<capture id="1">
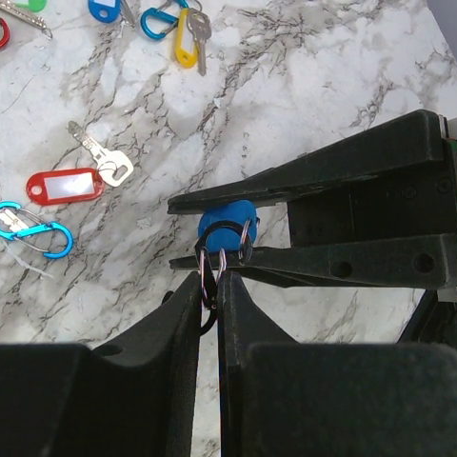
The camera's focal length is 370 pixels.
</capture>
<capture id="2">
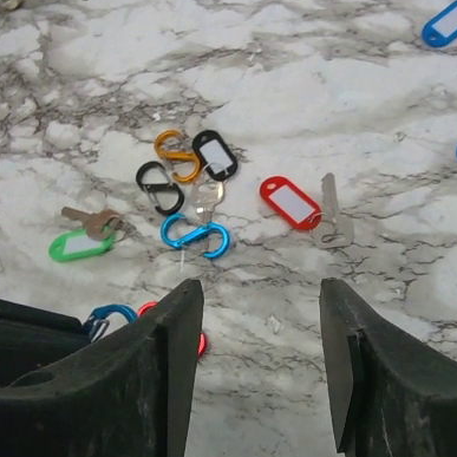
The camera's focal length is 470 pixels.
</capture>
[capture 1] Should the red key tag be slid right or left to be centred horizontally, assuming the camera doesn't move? right
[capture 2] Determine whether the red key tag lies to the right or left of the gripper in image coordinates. right
